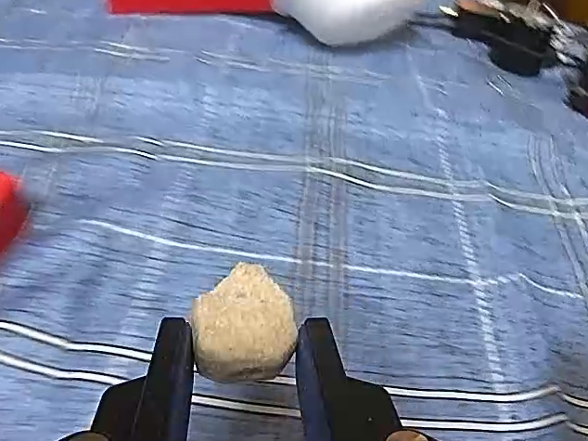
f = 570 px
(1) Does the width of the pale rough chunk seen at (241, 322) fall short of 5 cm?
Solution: yes
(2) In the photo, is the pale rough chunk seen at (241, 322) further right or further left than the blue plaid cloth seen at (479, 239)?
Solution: left
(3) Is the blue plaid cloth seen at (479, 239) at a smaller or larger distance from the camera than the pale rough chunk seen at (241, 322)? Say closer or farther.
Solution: farther
